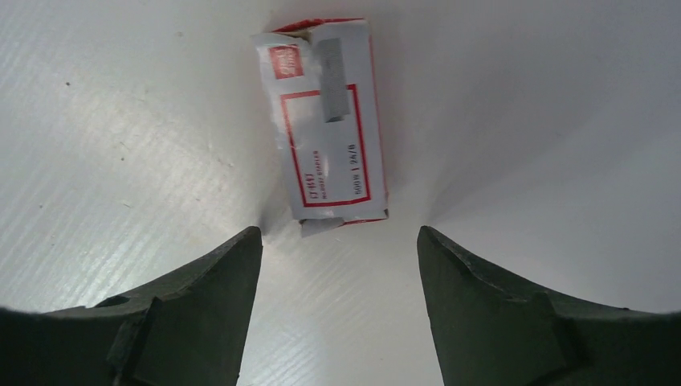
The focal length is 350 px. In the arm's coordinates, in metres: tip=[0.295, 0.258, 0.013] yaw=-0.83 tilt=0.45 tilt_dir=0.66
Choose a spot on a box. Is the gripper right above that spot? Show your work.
Box: at (316, 52)
Spot straight below the gripper: (338, 226)
Gap right in the image: about -0.008 m
Gap up in the image: about 0.073 m
Image right, in the arm's axes = (cos(yaw), sin(yaw)) = (cos(-0.83), sin(-0.83)) = (0.675, -0.738)
Image up, in the arm's axes = (-sin(yaw), cos(yaw)) = (0.738, 0.675)
Move = gap right * image right + gap up * image up = -0.008 * (0.675, -0.738) + 0.073 * (0.738, 0.675) = (0.048, 0.055) m
New position = tip + move = (0.295, 0.258) + (0.048, 0.055) = (0.343, 0.313) m
Length of the move = sqrt(0.048^2 + 0.055^2) = 0.073 m
Lined up (within 0.02 m)? 0.073 >= 0.02, so no
